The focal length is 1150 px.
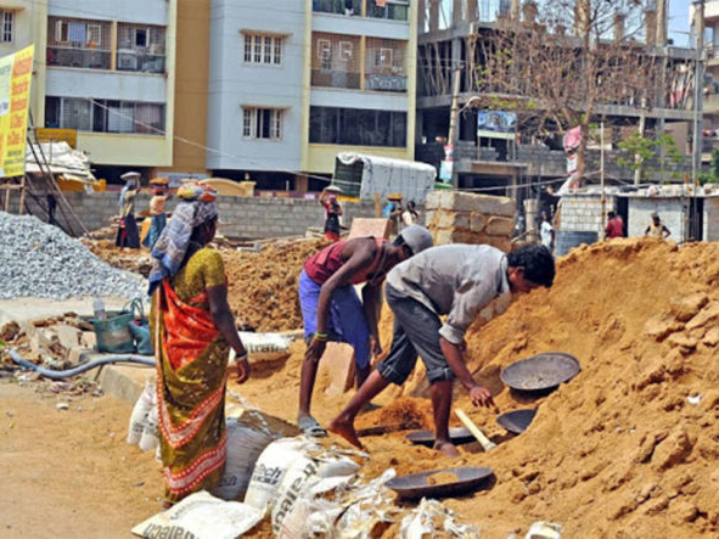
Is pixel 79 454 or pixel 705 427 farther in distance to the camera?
pixel 79 454

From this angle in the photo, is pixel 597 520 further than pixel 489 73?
No

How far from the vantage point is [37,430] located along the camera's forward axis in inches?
312

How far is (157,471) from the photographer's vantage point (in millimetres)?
6639

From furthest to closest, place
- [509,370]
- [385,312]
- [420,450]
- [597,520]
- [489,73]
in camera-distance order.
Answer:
[489,73] → [385,312] → [509,370] → [420,450] → [597,520]

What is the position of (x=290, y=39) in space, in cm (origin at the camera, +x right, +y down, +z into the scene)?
(-249, -826, 4129)

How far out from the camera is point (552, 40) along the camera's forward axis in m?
37.5

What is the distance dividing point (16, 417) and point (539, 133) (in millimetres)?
33288

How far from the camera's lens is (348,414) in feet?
21.2

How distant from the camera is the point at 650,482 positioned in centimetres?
444

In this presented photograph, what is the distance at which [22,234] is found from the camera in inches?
708

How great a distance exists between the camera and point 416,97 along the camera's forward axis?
45.1m

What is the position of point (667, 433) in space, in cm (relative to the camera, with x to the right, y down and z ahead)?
(125, 67, 466)

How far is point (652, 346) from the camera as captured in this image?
544 cm

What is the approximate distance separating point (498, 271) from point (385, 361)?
3.27 feet

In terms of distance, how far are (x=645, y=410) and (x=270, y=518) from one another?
1.77m

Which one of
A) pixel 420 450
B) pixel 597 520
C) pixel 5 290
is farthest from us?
pixel 5 290

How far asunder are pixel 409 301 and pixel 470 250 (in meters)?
0.47

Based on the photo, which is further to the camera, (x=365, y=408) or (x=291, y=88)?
(x=291, y=88)

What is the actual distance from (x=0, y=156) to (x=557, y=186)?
2589 cm

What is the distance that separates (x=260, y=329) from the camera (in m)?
12.2

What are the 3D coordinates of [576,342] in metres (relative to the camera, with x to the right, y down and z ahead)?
(1.45, 0.49, 7.70)

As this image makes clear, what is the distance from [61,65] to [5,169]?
1551cm
